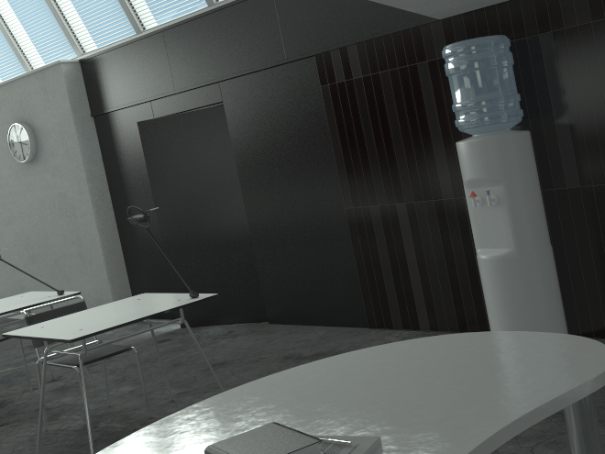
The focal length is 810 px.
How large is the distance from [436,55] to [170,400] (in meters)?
2.64

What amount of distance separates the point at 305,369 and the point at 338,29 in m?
3.69

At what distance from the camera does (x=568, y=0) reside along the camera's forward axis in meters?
4.36

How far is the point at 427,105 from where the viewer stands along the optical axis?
16.7 feet

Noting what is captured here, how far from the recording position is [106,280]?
7781mm

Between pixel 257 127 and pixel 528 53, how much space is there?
2343mm

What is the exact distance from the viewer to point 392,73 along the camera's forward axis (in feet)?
17.2

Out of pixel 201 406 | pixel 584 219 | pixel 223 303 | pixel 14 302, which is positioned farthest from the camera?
pixel 223 303

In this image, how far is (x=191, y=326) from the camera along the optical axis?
23.1 feet

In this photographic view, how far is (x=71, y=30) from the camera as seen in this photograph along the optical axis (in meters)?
7.59

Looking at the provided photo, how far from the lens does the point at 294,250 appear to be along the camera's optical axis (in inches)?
246

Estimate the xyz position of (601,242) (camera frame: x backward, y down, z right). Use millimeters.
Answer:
(-4511, 86, 1665)

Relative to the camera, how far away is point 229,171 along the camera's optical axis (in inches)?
260

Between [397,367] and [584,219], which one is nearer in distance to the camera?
[397,367]

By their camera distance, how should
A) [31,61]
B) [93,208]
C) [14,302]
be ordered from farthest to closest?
1. [31,61]
2. [93,208]
3. [14,302]

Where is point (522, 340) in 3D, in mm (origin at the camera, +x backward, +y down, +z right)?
(-2149, 299, 581)

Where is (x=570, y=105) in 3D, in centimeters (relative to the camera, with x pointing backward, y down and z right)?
(-446, -67, 149)

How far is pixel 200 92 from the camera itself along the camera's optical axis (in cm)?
661

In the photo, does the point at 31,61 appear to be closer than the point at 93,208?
No

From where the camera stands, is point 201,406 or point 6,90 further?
point 6,90

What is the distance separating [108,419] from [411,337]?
6.53 ft

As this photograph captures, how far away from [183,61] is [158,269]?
1.99m

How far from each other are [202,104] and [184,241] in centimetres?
117
